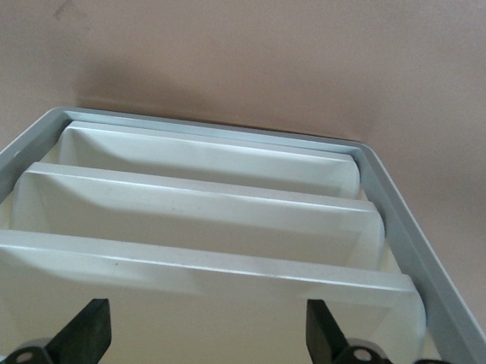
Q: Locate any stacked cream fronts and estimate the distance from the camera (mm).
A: (201, 218), 248 millimeters
